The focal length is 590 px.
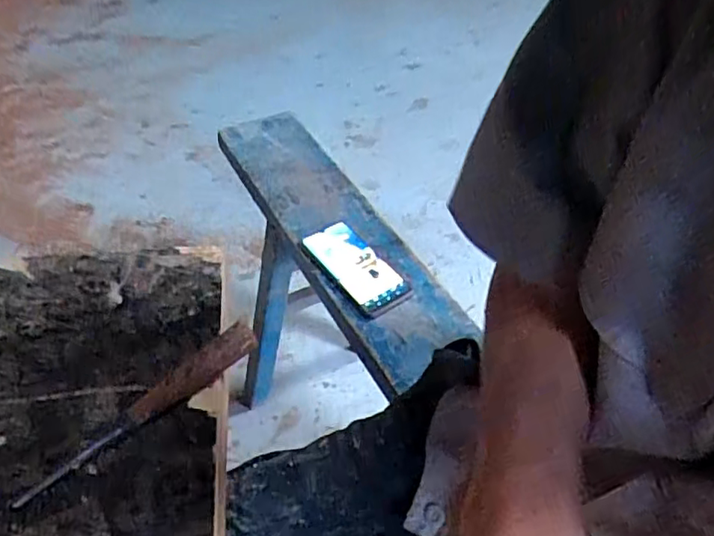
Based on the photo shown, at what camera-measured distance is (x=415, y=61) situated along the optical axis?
5.490ft

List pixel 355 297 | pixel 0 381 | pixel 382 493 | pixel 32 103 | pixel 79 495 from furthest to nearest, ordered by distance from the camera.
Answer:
pixel 32 103 > pixel 355 297 > pixel 382 493 > pixel 0 381 > pixel 79 495

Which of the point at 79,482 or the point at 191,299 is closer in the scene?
the point at 79,482

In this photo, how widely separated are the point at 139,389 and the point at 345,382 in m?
0.816

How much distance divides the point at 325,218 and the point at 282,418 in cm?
48.6

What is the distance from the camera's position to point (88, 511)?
35.4 cm

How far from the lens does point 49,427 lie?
389 millimetres

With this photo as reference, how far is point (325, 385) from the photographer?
120.5 cm

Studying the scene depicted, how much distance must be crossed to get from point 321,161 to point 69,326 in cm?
53.8

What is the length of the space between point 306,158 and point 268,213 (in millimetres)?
116

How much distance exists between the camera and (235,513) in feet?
1.833

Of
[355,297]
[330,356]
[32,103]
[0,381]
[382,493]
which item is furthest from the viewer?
[32,103]

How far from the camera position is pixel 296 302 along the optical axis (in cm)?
105.8

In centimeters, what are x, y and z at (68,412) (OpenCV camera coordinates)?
(-19.3, 9.7, 39.6)

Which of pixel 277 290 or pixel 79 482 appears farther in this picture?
pixel 277 290

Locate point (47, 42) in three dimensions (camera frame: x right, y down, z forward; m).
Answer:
(-0.948, -0.691, 1.813)

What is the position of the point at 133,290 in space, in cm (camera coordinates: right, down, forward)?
(-17.8, 1.8, 47.2)

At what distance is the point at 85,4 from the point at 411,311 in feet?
5.048

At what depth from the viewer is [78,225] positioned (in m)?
1.471

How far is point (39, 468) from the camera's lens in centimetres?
37.0

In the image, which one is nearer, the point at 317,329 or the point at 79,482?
the point at 79,482

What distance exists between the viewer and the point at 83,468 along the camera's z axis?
1.210ft

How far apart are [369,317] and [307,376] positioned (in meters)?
0.520
